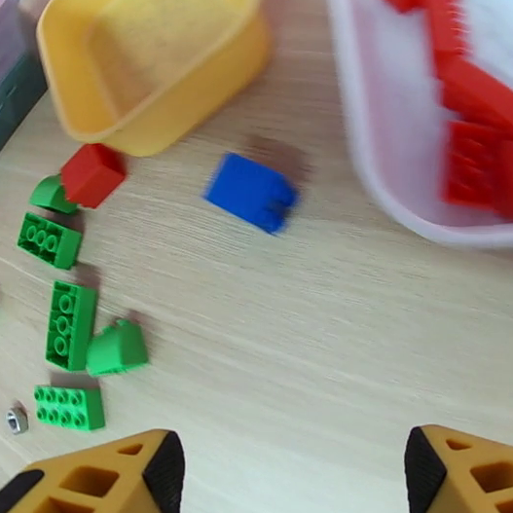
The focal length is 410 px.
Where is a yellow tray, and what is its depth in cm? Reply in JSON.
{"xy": [155, 34], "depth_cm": 31.3}
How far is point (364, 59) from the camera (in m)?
0.233
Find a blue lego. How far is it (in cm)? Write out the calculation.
Position in the image: (249, 190)
Edge pixels: (216, 173), (289, 211)
Size in pixels = sqrt((289 - 216)**2 + (211 - 173)**2) = 82 px
Actual size ~ 4.9 cm
Distance = focal length * actual size / size in pixels = 410 * 4.9 / 82 = 24.5 cm
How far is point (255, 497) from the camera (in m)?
0.225
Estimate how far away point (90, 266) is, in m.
0.290
